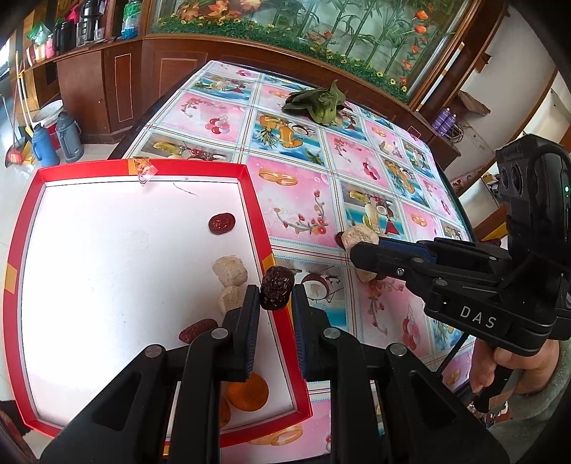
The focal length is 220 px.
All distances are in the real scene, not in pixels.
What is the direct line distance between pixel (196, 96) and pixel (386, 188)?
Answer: 15.8 inches
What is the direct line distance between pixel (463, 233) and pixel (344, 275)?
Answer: 18.6 inches
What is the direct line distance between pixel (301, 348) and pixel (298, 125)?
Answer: 16.0 inches
